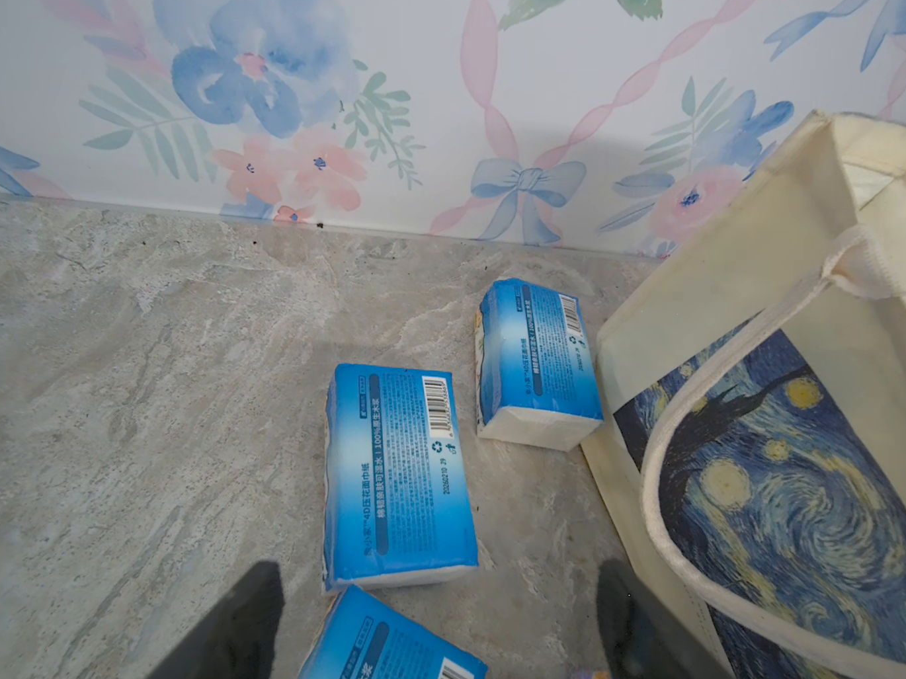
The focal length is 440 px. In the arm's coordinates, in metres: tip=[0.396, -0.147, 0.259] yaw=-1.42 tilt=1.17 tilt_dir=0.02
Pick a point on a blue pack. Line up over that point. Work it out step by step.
Blue pack: pixel (385, 663)
Where the gripper would land: (338, 656)
Error right in the image ≈ 0.025 m
Error up in the image ≈ -0.003 m
Image right, in the arm's axes = (cos(yaw), sin(yaw)) = (cos(-1.42), sin(-1.42)) = (0.150, -0.989)
Image up, in the arm's axes = (-sin(yaw), cos(yaw)) = (0.989, 0.150)
Move = error right * image right + error up * image up = 0.025 * (0.150, -0.989) + (-0.003) * (0.989, 0.150) = (0.001, -0.025) m
New position = tip + move = (0.396, -0.147) + (0.001, -0.025) = (0.397, -0.172) m
Length of the move = sqrt(0.001^2 + (-0.025)^2) = 0.025 m
Already lined up (within 0.02 m)? 0.025 >= 0.02, so no
